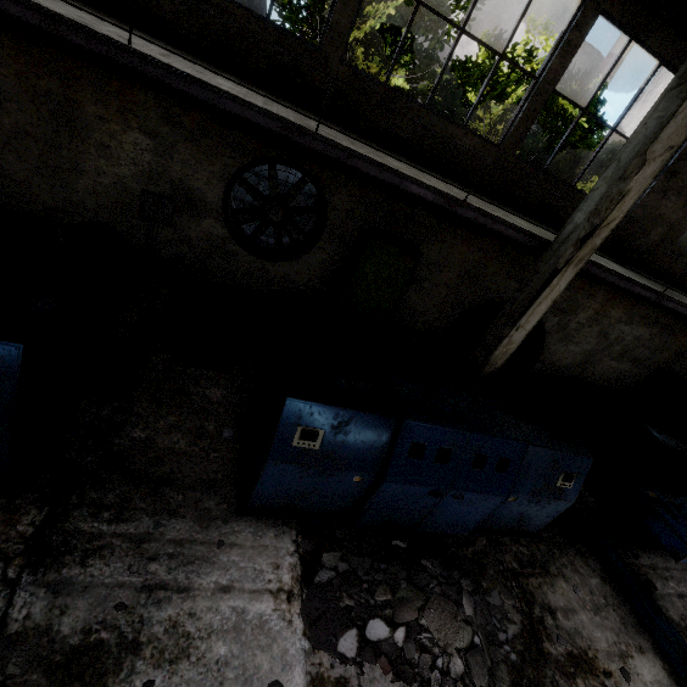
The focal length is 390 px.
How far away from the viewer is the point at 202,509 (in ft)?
15.8

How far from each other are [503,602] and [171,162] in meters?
9.29

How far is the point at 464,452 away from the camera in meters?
5.24

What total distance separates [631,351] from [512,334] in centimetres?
812

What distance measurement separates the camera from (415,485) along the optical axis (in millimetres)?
5111

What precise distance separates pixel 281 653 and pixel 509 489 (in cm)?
365

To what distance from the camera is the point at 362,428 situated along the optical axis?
478 cm

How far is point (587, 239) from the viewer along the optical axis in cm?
641

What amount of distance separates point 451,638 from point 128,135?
30.3 feet

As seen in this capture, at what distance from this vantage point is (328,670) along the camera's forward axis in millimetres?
3990

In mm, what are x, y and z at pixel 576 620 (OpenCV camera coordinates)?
(3477, 4138, 5716)

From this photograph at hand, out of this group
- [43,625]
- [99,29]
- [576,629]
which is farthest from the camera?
[576,629]

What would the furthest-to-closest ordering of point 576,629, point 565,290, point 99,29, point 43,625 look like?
point 565,290 > point 576,629 > point 99,29 > point 43,625

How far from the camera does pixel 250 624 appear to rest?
4.04 m

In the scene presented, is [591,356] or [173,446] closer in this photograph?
[173,446]

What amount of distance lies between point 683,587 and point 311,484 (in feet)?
25.6

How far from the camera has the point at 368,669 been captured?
13.6 feet

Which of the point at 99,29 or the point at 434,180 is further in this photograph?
the point at 434,180

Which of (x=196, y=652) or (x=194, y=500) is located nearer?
(x=196, y=652)

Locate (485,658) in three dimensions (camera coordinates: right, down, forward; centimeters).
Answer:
(170, 378, 460)

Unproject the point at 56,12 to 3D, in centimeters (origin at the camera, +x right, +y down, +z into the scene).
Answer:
(-312, -359, 432)

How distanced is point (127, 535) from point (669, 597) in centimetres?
901

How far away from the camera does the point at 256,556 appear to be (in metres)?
4.62
